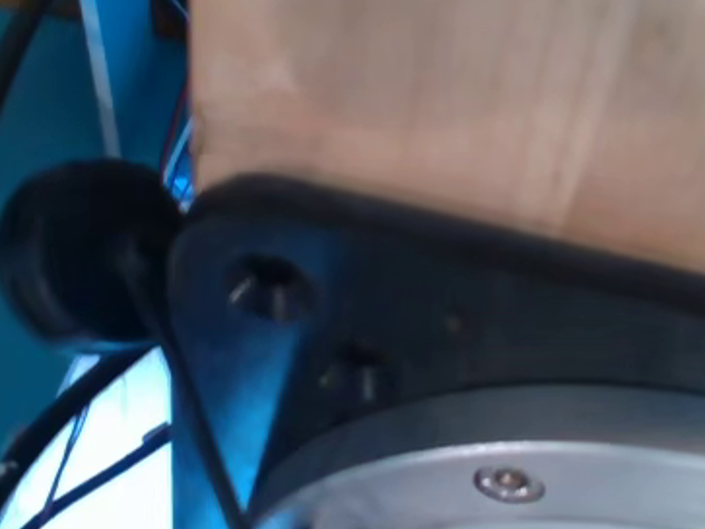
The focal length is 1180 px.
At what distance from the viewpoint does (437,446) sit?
140 mm

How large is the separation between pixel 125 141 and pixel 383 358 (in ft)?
3.23

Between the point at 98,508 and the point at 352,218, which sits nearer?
the point at 352,218

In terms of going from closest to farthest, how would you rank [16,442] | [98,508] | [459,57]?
[459,57]
[16,442]
[98,508]

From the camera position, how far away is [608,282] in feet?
0.42

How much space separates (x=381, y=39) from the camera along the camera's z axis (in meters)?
0.12

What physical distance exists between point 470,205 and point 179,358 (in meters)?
0.04

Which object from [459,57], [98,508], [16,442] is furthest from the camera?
[98,508]

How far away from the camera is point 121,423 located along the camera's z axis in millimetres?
1073

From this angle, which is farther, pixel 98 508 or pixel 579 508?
pixel 98 508

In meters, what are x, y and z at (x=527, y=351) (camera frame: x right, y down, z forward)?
(0.020, 0.010, 0.136)

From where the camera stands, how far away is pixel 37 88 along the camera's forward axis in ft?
3.65

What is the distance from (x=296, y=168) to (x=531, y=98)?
28mm

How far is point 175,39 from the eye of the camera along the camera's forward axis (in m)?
1.16

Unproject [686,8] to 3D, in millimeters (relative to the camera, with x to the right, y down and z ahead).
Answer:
(30, -23, 106)

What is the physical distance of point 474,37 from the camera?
11.3 cm

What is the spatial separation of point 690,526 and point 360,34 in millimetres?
70

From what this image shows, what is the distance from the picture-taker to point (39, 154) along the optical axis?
1068mm

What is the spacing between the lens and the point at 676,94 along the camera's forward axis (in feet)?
0.37

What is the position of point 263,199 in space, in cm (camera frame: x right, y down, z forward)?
(-1.0, -0.7, 13.0)

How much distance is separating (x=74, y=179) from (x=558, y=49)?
6.3cm

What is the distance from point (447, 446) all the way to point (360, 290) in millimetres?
21

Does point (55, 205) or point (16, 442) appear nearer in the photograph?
point (55, 205)
